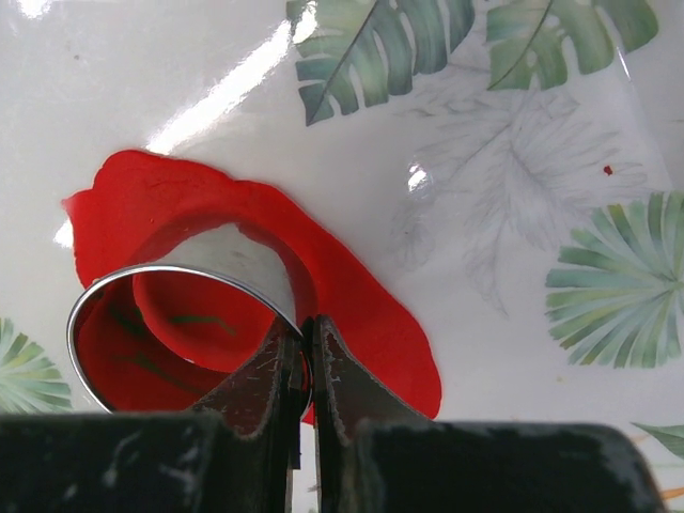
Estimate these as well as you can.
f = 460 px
point (351, 28) z-depth - 5 inches
d(point (129, 390), point (578, 375)) - 7 inches
farther item, point (578, 375) vs point (129, 390) - point (578, 375)
point (573, 292) depth beyond point (346, 400) - 3 inches
point (359, 206) distance to camera - 6 inches
distance camera to point (182, 58) - 5 inches
dist point (182, 58) to point (346, 400) - 4 inches
